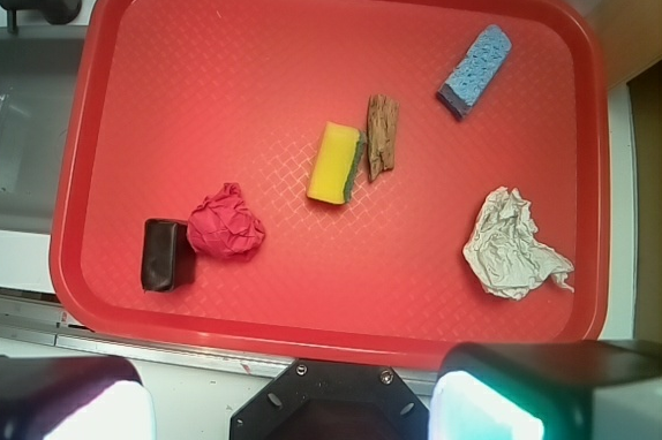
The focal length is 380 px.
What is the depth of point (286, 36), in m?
0.298
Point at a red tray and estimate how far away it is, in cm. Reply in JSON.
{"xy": [276, 29], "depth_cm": 30.0}
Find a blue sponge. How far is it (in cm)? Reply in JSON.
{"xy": [475, 69], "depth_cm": 27.0}
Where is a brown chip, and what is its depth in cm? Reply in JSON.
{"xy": [382, 135], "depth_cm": 27.0}
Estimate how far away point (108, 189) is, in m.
0.287
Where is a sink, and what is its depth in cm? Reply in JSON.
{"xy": [12, 135], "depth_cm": 31.4}
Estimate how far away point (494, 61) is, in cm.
27.1
